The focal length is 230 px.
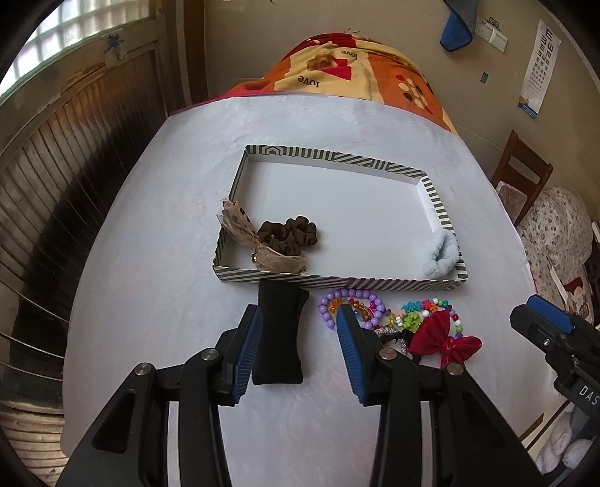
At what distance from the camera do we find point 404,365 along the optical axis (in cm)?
6.8

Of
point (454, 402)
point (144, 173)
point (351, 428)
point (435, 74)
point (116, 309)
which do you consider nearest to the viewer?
point (454, 402)

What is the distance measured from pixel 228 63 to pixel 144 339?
839 mm

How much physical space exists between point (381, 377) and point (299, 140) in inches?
16.40

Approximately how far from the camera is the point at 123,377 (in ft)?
0.574

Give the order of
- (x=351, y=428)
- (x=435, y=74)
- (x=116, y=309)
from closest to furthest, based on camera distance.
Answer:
1. (x=351, y=428)
2. (x=116, y=309)
3. (x=435, y=74)

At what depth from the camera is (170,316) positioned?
22.5 cm

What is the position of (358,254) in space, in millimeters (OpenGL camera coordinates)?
(77, -4, -296)

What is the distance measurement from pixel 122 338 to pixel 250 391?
0.164 metres

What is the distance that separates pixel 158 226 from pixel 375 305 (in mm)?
308

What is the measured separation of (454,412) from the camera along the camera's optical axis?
0.045 m

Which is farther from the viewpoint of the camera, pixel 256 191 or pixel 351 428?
pixel 256 191

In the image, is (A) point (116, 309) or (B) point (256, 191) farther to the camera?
(B) point (256, 191)

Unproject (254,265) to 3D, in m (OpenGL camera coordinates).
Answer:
(-0.053, -0.017, -0.265)

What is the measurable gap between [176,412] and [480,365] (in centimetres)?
39.6

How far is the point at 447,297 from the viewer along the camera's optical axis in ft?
0.913

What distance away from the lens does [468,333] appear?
0.825 ft

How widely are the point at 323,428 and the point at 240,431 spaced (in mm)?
84

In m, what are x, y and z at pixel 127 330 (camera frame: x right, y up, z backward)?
(-0.204, -0.094, -0.205)

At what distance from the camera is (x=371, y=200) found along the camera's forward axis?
353 millimetres

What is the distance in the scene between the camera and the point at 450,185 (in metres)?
0.419

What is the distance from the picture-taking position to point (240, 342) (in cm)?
8.5

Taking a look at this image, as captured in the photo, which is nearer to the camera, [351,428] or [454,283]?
[351,428]
